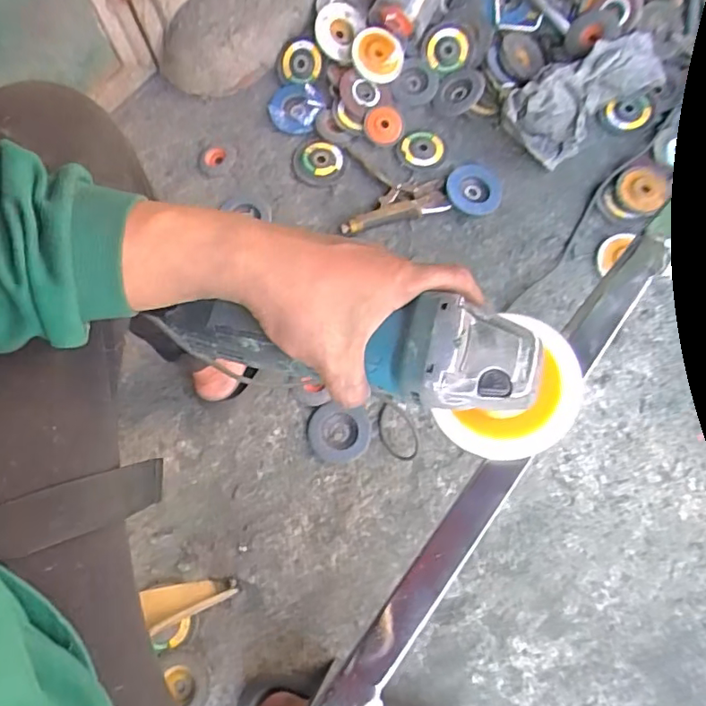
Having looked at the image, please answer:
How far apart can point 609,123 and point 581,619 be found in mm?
847

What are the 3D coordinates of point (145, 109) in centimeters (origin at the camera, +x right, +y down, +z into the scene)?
(-37.0, -43.4, 99.0)

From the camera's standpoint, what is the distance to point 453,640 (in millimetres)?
747

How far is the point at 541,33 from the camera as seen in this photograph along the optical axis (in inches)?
41.09

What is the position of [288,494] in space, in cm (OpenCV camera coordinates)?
(-9.5, 20.6, 80.9)

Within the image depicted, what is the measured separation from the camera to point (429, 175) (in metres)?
0.966

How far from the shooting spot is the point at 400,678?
0.734m

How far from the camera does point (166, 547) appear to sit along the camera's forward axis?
79.1cm

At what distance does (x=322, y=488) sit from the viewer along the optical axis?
32.04 inches

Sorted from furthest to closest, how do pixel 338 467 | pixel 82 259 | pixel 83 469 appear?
1. pixel 338 467
2. pixel 83 469
3. pixel 82 259

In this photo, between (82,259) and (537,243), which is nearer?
(82,259)

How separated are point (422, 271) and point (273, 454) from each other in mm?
566

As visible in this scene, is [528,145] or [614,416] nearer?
[614,416]

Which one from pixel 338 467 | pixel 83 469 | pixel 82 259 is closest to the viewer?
pixel 82 259

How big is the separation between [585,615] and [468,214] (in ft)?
2.087

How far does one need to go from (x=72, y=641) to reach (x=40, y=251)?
20.1cm

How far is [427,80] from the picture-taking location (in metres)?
1.016

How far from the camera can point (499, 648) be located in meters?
0.743

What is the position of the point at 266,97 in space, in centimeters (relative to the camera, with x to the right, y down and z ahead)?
(-16.1, -47.8, 103.6)

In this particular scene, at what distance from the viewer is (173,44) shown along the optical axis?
983 mm

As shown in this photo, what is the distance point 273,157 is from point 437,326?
2.589 feet

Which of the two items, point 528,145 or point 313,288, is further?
point 528,145

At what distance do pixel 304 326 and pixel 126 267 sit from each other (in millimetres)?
95
